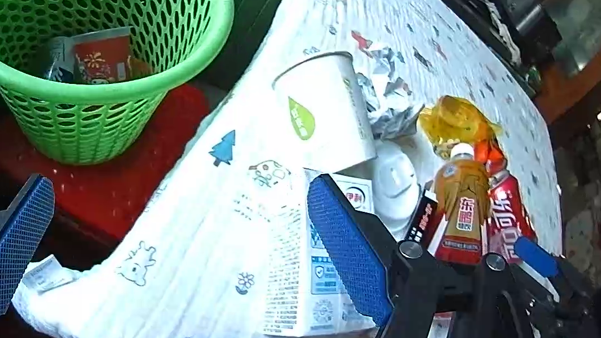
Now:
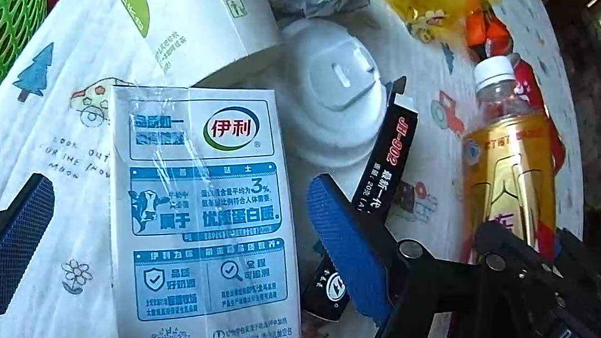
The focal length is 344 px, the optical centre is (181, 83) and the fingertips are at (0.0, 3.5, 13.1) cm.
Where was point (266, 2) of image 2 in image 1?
[370, 130]
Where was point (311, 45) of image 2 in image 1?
[382, 156]
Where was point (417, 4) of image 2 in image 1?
[443, 133]
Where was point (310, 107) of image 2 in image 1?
[378, 193]
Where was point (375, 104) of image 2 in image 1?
[412, 196]
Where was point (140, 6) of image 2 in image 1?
[308, 122]
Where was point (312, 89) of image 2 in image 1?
[380, 183]
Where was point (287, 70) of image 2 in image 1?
[368, 169]
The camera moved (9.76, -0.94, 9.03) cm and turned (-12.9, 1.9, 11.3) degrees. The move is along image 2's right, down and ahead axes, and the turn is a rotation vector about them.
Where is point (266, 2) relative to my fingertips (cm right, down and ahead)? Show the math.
Same point in image 1: (370, 130)
Lens distortion: too large to triangulate
Estimated depth ≈ 14.2 cm
Right of the camera ≈ 3.6 cm
Down from the camera ≈ -3.5 cm
Offset = (right, down, depth) - fingertips = (3.6, -3.5, 14.2) - (0.0, 3.5, 13.1) = (3.6, -7.0, 1.1) cm
Between the fingers? no
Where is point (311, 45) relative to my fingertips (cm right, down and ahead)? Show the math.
Same point in image 1: (382, 156)
Lens distortion: too large to triangulate
Estimated depth ≈ 17.7 cm
Right of the camera ≈ 7.1 cm
Down from the camera ≈ -2.1 cm
Offset = (right, down, depth) - fingertips = (7.1, -2.1, 17.7) - (0.0, 3.5, 13.1) = (7.1, -5.6, 4.6) cm
Between the fingers? no
